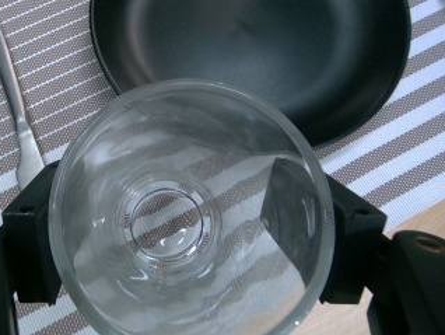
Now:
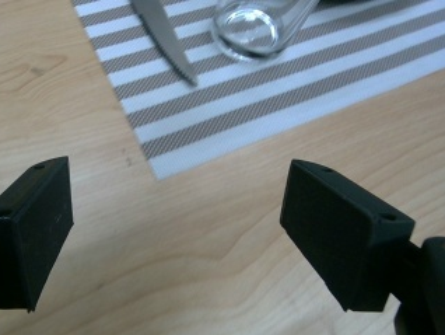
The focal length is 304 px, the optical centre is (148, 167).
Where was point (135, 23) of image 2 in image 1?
hidden
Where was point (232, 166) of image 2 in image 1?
out of view
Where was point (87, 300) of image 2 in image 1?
out of view
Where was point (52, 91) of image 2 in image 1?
out of view
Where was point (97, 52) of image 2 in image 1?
out of view
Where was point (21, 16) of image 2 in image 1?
out of view
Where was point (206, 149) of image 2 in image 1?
out of view
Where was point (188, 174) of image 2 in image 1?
out of view
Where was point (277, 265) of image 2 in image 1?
out of view
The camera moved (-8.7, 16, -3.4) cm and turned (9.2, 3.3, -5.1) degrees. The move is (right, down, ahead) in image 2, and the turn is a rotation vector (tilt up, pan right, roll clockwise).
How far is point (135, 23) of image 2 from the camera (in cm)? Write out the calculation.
In image 1: hidden, so can't triangulate
Estimated depth ≈ 22.3 cm
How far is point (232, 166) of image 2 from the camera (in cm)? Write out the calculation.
In image 1: out of view, so can't triangulate
Estimated depth ≈ 18.6 cm
